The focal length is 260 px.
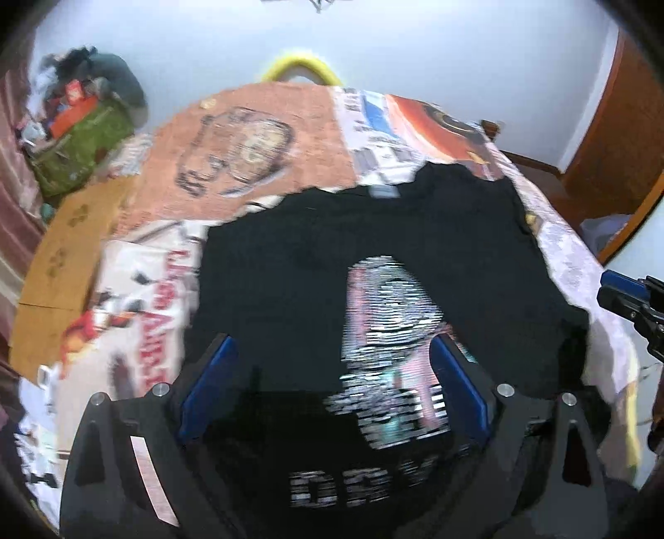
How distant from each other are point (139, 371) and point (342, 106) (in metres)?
0.545

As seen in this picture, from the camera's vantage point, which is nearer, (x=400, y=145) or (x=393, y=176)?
(x=393, y=176)

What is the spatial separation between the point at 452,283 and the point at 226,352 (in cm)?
17.6

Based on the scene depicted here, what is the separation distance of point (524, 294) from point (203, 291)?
298 millimetres

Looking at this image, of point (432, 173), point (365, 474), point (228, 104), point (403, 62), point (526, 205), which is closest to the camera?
point (365, 474)

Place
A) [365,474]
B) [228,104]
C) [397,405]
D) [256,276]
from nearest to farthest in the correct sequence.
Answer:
[365,474] → [397,405] → [256,276] → [228,104]

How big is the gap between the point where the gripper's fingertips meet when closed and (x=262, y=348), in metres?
0.065

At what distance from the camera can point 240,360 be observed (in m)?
0.161

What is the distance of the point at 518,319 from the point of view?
0.179 meters

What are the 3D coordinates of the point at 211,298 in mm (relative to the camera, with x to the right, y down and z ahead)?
(-102, 26, 197)

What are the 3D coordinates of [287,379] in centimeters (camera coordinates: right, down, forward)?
(-3.0, 7.4, 15.6)

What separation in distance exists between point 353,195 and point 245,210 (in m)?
0.149

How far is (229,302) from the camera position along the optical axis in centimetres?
19.2

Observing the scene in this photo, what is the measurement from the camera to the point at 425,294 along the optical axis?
0.622 ft

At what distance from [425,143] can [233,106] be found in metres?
0.388

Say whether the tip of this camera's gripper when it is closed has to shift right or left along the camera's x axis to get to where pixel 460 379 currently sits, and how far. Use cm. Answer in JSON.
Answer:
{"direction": "right", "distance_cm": 4.6}

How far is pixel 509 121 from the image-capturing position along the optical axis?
1138 mm

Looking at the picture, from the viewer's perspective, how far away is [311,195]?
0.912ft

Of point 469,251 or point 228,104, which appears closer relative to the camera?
point 469,251

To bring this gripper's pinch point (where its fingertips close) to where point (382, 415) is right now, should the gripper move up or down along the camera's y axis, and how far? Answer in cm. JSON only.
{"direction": "down", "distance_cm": 6.3}

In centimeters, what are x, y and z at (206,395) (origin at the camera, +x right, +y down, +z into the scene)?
(-4.4, 4.5, 7.3)

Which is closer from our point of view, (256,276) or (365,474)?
(365,474)

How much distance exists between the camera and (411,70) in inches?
37.39

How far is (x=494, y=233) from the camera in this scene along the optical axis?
22.7cm

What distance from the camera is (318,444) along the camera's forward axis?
0.132 meters

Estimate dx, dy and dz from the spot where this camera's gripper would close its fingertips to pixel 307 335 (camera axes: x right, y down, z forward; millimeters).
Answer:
(-18, 13, 44)

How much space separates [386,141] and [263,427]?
415 mm
